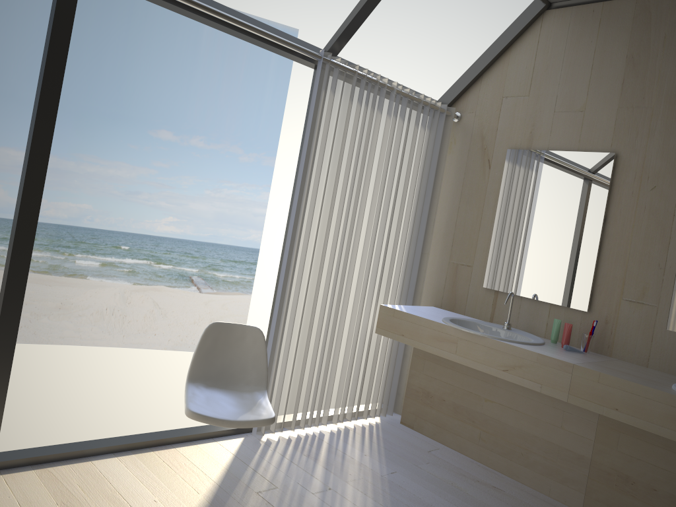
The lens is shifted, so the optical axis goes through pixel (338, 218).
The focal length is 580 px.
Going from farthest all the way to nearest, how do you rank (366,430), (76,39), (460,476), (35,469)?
(76,39) → (366,430) → (460,476) → (35,469)

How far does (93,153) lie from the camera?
12123 millimetres

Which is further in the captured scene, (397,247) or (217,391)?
(397,247)

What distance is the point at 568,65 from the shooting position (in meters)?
3.43

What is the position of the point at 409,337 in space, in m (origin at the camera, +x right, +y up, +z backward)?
(0.41, -0.68, -3.34)

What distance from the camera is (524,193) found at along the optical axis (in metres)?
3.50

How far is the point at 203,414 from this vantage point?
2293mm

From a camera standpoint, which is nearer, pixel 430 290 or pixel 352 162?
pixel 352 162

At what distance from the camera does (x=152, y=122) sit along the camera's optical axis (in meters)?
12.6

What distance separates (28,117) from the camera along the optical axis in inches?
450

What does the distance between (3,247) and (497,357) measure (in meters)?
11.2

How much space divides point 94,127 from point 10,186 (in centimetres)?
196

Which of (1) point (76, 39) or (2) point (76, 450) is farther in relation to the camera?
(1) point (76, 39)

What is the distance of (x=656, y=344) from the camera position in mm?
2901

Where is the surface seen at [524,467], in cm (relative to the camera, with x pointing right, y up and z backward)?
(101, -135, -316)

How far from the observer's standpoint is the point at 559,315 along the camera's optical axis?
3.27m

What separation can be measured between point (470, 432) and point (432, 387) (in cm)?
36

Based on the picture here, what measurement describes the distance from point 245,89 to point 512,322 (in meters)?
11.1

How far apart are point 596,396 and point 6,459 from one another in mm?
2493

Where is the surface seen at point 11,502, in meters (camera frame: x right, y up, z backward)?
(-1.20, -1.04, -2.15)

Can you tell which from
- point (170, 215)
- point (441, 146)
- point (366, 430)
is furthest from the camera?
point (170, 215)

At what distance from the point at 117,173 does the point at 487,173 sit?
10.3 metres

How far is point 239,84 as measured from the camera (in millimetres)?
13404
